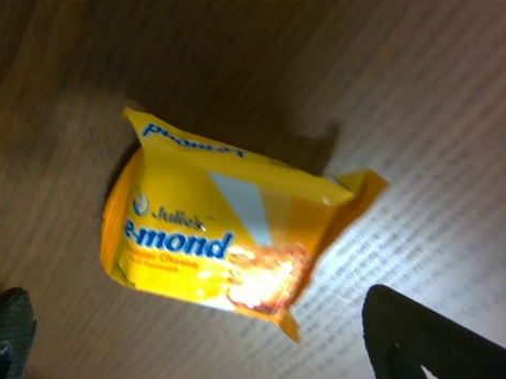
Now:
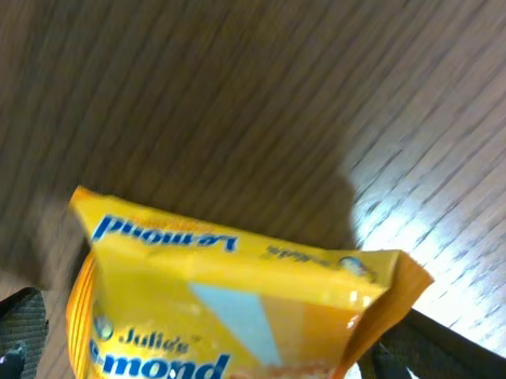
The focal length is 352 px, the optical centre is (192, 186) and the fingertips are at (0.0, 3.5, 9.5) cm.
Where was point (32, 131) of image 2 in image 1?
[89, 67]
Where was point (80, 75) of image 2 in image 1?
[128, 25]
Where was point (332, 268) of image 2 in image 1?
[316, 176]
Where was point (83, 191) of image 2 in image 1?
[130, 108]
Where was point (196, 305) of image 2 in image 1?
[213, 190]
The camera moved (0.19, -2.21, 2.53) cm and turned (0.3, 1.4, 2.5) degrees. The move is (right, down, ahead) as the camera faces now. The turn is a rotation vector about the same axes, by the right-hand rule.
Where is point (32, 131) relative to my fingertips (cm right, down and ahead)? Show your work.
In image 1: (89, 67)
Lens distortion: small
Without the rotation = (89, 67) rotated by (-0.3, -1.4, -2.5) degrees = (75, 73)
Shift in y = 73 - 131 = -58 px
Pixels from centre = 73 - 186 = -113 px
Depth = (focal length × move down - pixels from centre × move ahead) / shift = (352 × (-2.21) - (-113) × 2.53) / (-58) = (-777.92 - (-285.89)) / (-58) = -492.03 / (-58) = 8.5 cm
Right of the camera = (x - centre x) × depth / focal length = (32 - 192) × 8.5 / 352 = -3.9 cm
Down from the camera = (y - centre y) × depth / focal length = (131 - 186) × 8.5 / 352 = -1.3 cm
Offset = (right, down, depth) - fingertips = (-3.9, -1.3, 8.5) - (0.0, 3.5, 9.5) = (-3.9, -4.8, -1.0) cm
Would the fingertips close on that exact spot? no
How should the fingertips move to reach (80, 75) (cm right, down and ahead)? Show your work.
In image 1: (128, 25)
Lens distortion: small
Without the rotation = (128, 25) rotated by (-0.3, -1.4, -2.5) degrees = (112, 30)
Shift in y = 30 - 75 = -45 px
Pixels from centre = 30 - 186 = -156 px
Depth = (focal length × move down - pixels from centre × move ahead) / shift = (352 × (-2.21) - (-156) × 2.53) / (-45) = (-777.92 - (-394.68)) / (-45) = -383.24 / (-45) = 8.5 cm
Right of the camera = (x - centre x) × depth / focal length = (80 - 192) × 8.5 / 352 = -2.7 cm
Down from the camera = (y - centre y) × depth / focal length = (75 - 186) × 8.5 / 352 = -2.7 cm
Offset = (right, down, depth) - fingertips = (-2.7, -2.7, 8.5) - (0.0, 3.5, 9.5) = (-2.7, -6.2, -1.0) cm
Would the fingertips close on that exact spot? no
